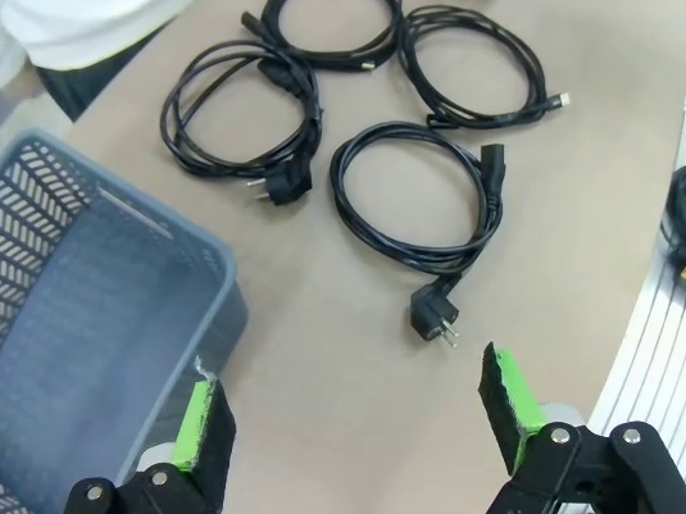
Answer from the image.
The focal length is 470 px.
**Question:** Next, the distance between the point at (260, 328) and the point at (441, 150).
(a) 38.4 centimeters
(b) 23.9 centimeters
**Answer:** (b) 23.9 centimeters

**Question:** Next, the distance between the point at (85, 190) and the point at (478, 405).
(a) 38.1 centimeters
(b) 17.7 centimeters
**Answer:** (a) 38.1 centimeters

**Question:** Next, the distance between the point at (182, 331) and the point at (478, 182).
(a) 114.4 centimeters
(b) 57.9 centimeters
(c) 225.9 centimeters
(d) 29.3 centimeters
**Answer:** (d) 29.3 centimeters

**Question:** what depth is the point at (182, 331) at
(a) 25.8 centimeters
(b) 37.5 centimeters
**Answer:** (b) 37.5 centimeters

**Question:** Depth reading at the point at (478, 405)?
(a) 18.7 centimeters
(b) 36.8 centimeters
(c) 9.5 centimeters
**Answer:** (b) 36.8 centimeters

